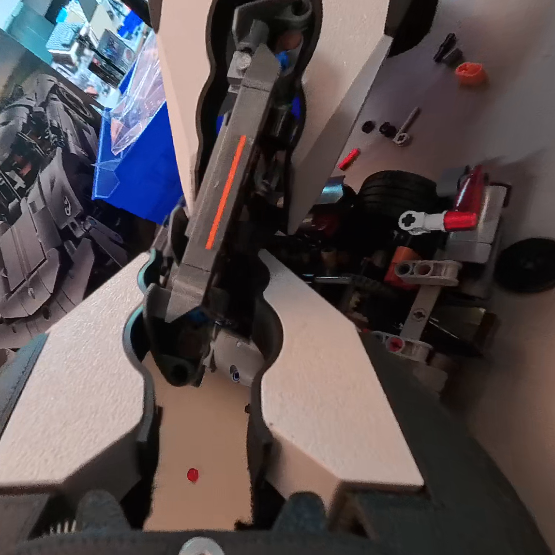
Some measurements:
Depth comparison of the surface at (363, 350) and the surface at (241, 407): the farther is the surface at (241, 407).
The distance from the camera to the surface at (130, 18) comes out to 308.4 cm.
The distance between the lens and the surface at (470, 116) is 23.8 cm.
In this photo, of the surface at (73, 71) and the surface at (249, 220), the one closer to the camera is the surface at (249, 220).
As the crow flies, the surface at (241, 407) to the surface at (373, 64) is 19.7 cm.
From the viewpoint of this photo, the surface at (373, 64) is 12.5 cm away.
